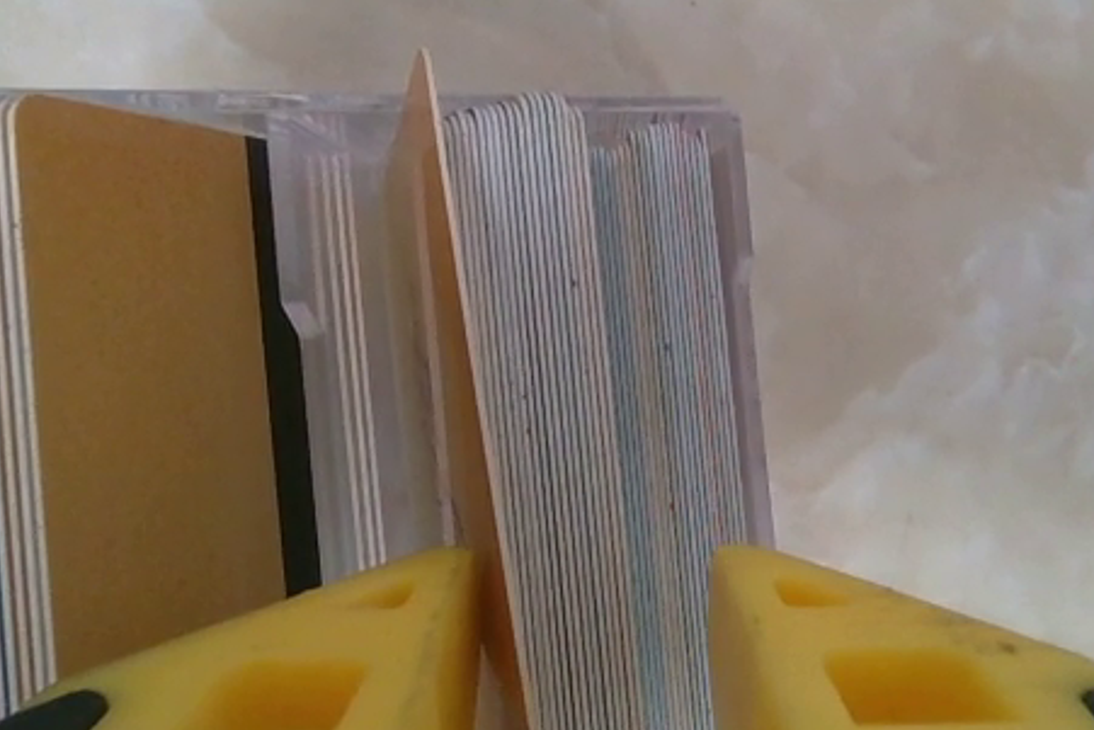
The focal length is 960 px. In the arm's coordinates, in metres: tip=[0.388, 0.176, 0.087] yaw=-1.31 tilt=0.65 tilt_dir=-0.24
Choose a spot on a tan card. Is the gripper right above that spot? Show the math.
Tan card: at (144, 369)
Going straight down, the gripper lands at: (563, 566)
Gap right in the image ≈ -0.042 m
Gap up in the image ≈ 0.022 m
Image right, in the arm's axes = (cos(yaw), sin(yaw)) = (cos(-1.31), sin(-1.31)) = (0.258, -0.966)
Image up, in the arm's axes = (-sin(yaw), cos(yaw)) = (0.966, 0.258)
Move = gap right × image right + gap up × image up = -0.042 × (0.258, -0.966) + 0.022 × (0.966, 0.258) = (0.010, 0.046) m
Goal = tip + move = (0.388, 0.176) + (0.010, 0.046) = (0.398, 0.222) m
Length of the move = √(0.010² + 0.046²) = 0.047 m
Lined up (within 0.02 m)? 0.047 ≥ 0.02, so no
